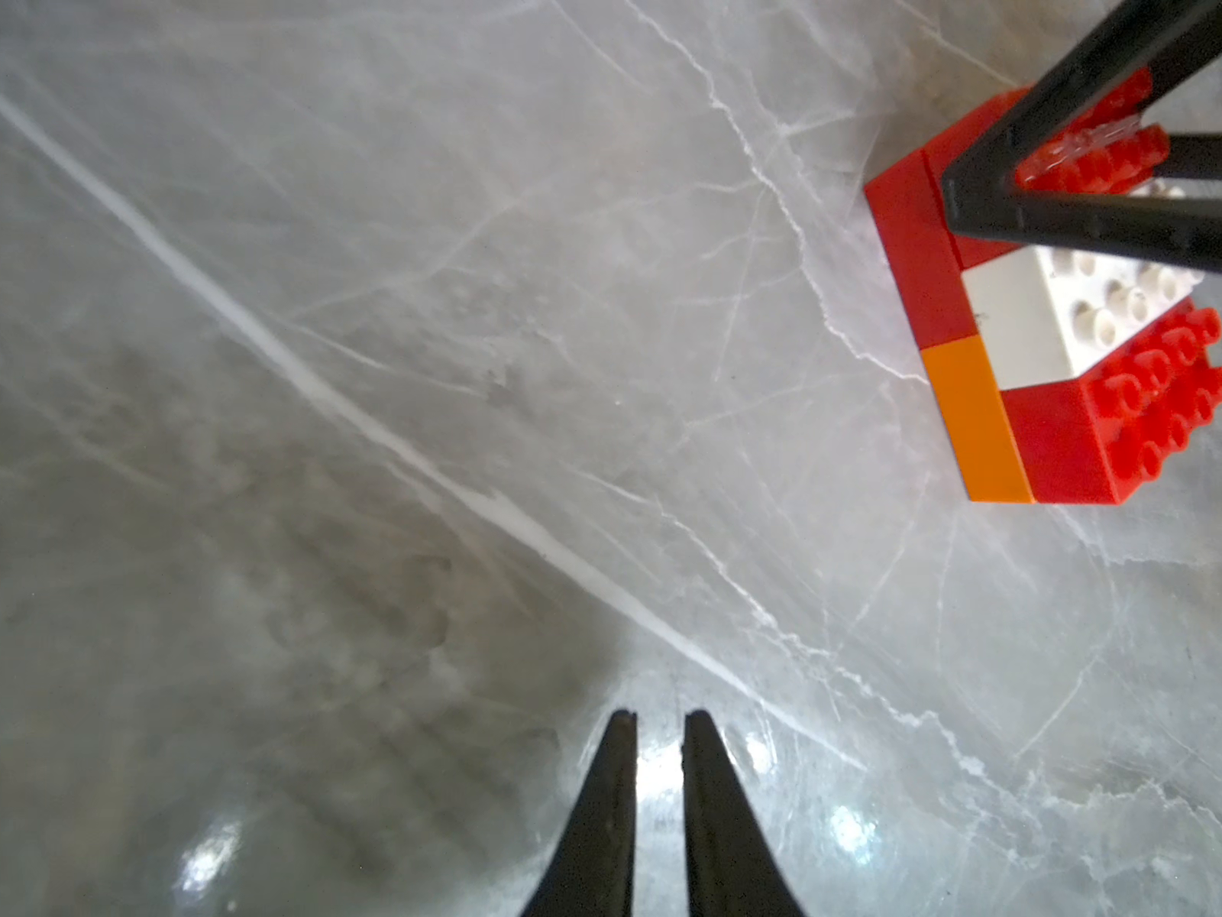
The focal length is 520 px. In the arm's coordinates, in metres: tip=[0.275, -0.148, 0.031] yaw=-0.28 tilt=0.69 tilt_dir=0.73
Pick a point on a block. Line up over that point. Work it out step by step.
Block: at (958, 367)
Where the gripper would land: (620, 705)
Error right in the image ≈ 0.097 m
Error up in the image ≈ 0.078 m
Image right, in the arm's axes = (cos(yaw), sin(yaw)) = (cos(-0.28), sin(-0.28)) = (0.961, -0.276)
Image up, in the arm's axes = (-sin(yaw), cos(yaw)) = (0.276, 0.961)
Move = error right * image right + error up * image up = 0.097 * (0.961, -0.276) + 0.078 * (0.276, 0.961) = (0.115, 0.048) m
New position = tip + move = (0.275, -0.148) + (0.115, 0.048) = (0.390, -0.100) m
Distance to move = sqrt(0.115^2 + 0.048^2) = 0.125 m
Lined up before the move (within 0.02 m)? 0.125 >= 0.02, so no
